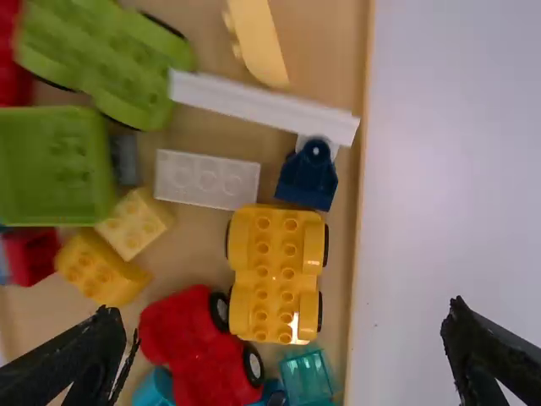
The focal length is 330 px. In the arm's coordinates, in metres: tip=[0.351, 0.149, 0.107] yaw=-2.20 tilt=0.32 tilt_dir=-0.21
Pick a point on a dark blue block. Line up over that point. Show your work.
Dark blue block: pixel (308, 179)
Spot straight below the gripper: (301, 236)
Offset right in the picture ≈ 0.004 m
Offset up in the picture ≈ 0.034 m
Picture right, in the arm's axes = (cos(yaw), sin(yaw)) = (cos(-2.20), sin(-2.20)) = (-0.589, -0.808)
Picture up, in the arm's axes = (-sin(yaw), cos(yaw)) = (0.808, -0.589)
Move = offset right × picture right + offset up × picture up = 0.004 × (-0.589, -0.808) + 0.034 × (0.808, -0.589) = (0.025, -0.023) m
Target = tip + move = (0.351, 0.149) + (0.025, -0.023) = (0.376, 0.126) m
Length of the move = √(0.025² + (-0.023)²) = 0.034 m
Lined up before the move (within 0.02 m)? 0.034 ≥ 0.02, so no
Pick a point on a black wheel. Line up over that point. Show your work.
Black wheel: pixel (218, 299)
Spot straight below the gripper: (301, 236)
Offset right in the picture ≈ -0.058 m
Offset up in the picture ≈ -0.052 m
Picture right, in the arm's axes = (cos(yaw), sin(yaw)) = (cos(-2.20), sin(-2.20)) = (-0.589, -0.808)
Picture up, in the arm's axes = (-sin(yaw), cos(yaw)) = (0.808, -0.589)
Move = offset right × picture right + offset up × picture up = -0.058 × (-0.589, -0.808) + (-0.052) × (0.808, -0.589) = (-0.008, 0.077) m
Target = tip + move = (0.351, 0.149) + (-0.008, 0.077) = (0.343, 0.226) m
Length of the move = √((-0.008)² + 0.077²) = 0.077 m
Lined up before the move (within 0.02 m)? 0.077 ≥ 0.02, so no
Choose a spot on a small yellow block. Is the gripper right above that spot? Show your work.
Small yellow block: pixel (139, 219)
Spot straight below the gripper: (301, 236)
Offset right in the picture ≈ -0.105 m
Offset up in the picture ≈ 0.007 m
Picture right, in the arm's axes = (cos(yaw), sin(yaw)) = (cos(-2.20), sin(-2.20)) = (-0.589, -0.808)
Picture up, in the arm's axes = (-sin(yaw), cos(yaw)) = (0.808, -0.589)
Move = offset right × picture right + offset up × picture up = -0.105 × (-0.589, -0.808) + 0.007 × (0.808, -0.589) = (0.068, 0.081) m
Target = tip + move = (0.351, 0.149) + (0.068, 0.081) = (0.419, 0.230) m
Length of the move = √(0.068² + 0.081²) = 0.106 m
Lined up (within 0.02 m)? 0.106 ≥ 0.02, so no
